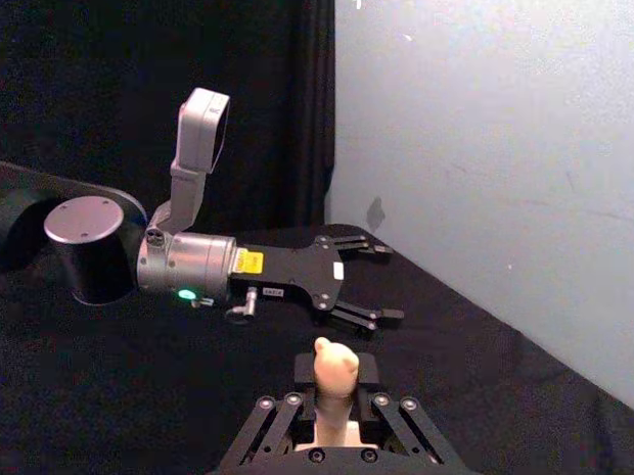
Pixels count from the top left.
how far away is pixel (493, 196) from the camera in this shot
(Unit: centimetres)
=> approx. 54.1 centimetres
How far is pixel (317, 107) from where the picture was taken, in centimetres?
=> approx. 92.7 centimetres
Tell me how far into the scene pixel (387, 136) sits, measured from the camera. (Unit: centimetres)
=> approx. 75.5 centimetres
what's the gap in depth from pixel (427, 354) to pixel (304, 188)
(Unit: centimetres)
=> approx. 51.6 centimetres
